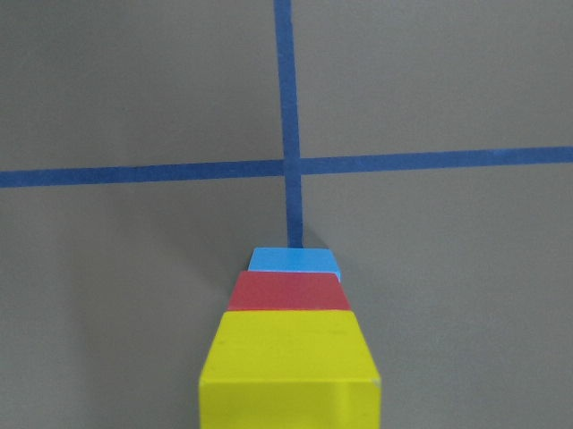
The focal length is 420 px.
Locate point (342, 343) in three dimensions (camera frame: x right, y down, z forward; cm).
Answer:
(1.9, 4.4, 14.2)

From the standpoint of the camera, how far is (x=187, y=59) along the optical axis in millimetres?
241

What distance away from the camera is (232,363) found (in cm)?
13.2

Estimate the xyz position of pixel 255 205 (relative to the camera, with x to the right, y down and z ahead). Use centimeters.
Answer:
(-1.9, -0.7, 25.6)

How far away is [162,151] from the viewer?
25.0cm

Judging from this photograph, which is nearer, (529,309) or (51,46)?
(51,46)

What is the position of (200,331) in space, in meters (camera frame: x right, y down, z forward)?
(-0.055, 0.075, 0.269)

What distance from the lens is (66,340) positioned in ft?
0.884

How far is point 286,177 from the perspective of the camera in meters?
0.253

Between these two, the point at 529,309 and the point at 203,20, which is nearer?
the point at 203,20

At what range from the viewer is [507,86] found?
24.6cm

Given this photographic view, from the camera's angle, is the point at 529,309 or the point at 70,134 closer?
the point at 70,134

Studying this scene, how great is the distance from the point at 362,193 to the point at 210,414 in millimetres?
165

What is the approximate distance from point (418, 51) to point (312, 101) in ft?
0.222

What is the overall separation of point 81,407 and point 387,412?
0.205m

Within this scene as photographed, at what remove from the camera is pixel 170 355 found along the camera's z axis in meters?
0.272

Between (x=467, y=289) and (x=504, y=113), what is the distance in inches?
4.35

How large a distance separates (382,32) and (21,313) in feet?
0.929

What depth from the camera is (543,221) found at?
26.0 centimetres

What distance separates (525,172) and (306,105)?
0.462 ft

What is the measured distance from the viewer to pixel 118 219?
0.257m
